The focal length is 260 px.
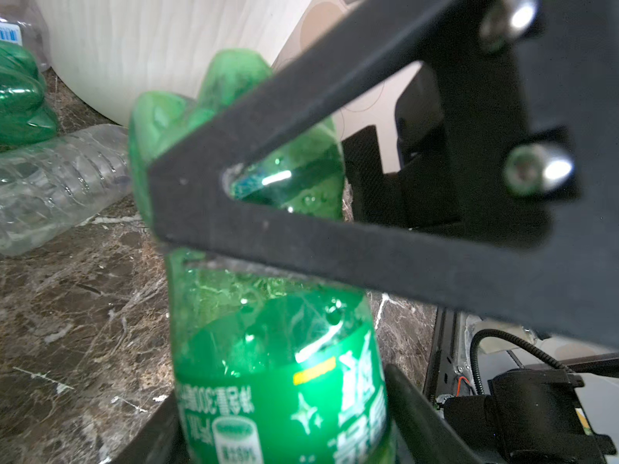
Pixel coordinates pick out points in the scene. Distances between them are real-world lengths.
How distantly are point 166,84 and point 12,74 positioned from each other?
0.331 feet

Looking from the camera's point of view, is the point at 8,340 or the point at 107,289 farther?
the point at 107,289

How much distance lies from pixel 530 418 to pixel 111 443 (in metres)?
0.359

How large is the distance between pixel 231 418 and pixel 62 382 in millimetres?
183

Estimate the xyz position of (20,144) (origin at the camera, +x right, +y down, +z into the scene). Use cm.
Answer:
(-21.1, -6.0, 17.6)

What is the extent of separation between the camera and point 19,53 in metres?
0.164

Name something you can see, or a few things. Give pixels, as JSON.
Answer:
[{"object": "green bottle", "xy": [278, 362]}]

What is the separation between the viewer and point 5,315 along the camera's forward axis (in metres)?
0.152

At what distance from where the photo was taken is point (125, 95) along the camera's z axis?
0.770 feet

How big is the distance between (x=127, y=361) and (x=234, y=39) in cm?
25.4

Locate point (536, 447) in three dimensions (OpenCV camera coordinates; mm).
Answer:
(207, 184, 251)

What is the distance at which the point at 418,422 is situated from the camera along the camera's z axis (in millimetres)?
70

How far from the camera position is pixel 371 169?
0.411 feet

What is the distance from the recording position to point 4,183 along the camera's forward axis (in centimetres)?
14.4

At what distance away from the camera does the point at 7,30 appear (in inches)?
7.50

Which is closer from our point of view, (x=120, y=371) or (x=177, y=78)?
(x=120, y=371)

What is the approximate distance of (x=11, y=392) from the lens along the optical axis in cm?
14.1
